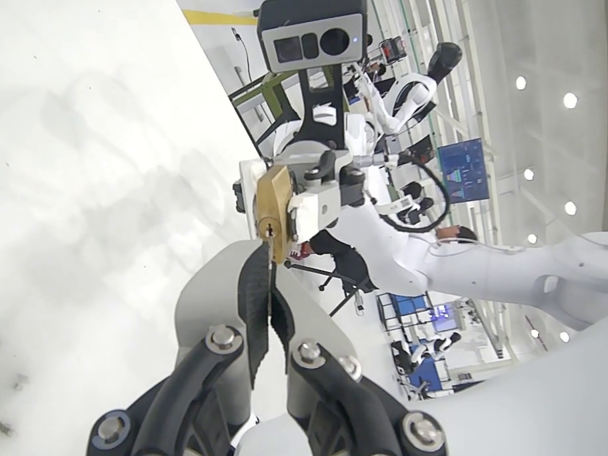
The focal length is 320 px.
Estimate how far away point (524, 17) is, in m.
3.750
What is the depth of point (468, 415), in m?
0.323
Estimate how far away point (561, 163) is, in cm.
436.3
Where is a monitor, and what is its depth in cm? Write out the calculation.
Location: (461, 172)
Edge pixels: (458, 142), (468, 201)
Span in pixels = √((468 − 458)² + (201 − 142)²) = 60 px
Actual span ≈ 96.6 cm
Depth = focal length × actual span / span in pixels = 320 × 96.6 / 60 = 515.2 cm
